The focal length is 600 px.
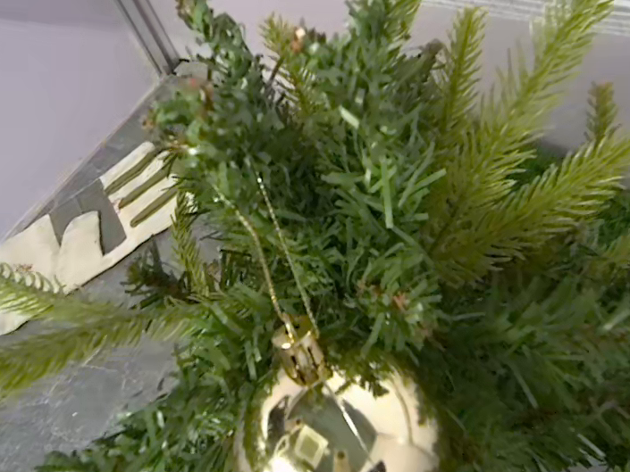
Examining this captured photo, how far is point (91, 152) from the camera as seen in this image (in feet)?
2.75

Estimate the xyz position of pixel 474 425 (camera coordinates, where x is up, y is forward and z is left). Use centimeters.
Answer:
(-5.0, 17.4, -4.6)

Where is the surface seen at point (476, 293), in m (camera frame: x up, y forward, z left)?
(-0.017, 0.202, -0.055)

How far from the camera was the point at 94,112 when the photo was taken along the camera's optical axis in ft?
2.72

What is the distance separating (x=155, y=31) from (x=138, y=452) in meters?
0.78

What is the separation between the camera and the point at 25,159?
2.541 ft

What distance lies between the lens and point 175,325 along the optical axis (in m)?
0.20

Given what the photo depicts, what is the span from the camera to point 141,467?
15.7 centimetres

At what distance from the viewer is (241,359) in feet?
0.59

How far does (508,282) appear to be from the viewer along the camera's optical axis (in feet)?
0.67

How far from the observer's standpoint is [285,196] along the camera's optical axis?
0.502 ft

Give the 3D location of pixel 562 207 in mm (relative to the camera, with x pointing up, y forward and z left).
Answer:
(10, 196, -83)

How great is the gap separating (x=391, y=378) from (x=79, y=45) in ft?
2.52

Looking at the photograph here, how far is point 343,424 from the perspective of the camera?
147 millimetres
